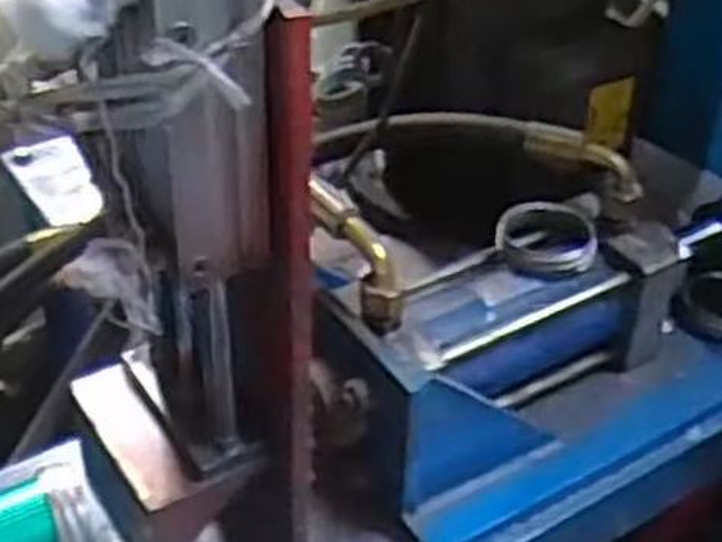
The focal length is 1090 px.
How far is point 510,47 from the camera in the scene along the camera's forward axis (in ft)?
2.512

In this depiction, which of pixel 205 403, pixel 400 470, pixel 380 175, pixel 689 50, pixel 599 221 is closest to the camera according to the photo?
pixel 205 403

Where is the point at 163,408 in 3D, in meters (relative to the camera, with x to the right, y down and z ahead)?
(-0.096, 0.067, 0.531)

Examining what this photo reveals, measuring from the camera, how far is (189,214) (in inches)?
16.18

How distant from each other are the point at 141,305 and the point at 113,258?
0.023m

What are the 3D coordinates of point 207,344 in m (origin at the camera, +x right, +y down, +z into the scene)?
(-0.067, 0.032, 0.476)

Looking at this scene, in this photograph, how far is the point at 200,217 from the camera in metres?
0.415

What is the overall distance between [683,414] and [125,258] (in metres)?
0.388

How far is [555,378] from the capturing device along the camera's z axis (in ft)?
2.133

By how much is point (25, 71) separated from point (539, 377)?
0.346 m

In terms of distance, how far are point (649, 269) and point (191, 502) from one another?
0.306m

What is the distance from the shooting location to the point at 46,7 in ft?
1.088

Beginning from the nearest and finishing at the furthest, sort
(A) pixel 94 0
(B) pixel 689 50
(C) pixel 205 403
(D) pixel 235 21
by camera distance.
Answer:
(A) pixel 94 0 → (D) pixel 235 21 → (C) pixel 205 403 → (B) pixel 689 50

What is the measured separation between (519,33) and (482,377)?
0.271 m

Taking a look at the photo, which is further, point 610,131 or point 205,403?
point 610,131

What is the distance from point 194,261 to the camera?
0.422 meters

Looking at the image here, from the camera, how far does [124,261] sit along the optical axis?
1.359 feet

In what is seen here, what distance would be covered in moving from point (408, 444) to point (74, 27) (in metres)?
0.303

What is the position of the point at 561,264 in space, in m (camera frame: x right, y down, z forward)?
(0.118, -0.004, 0.644)

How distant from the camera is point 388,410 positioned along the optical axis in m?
0.555

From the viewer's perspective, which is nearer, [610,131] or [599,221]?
[599,221]

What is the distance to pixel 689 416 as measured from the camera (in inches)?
26.03

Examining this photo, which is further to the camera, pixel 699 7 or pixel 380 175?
pixel 380 175
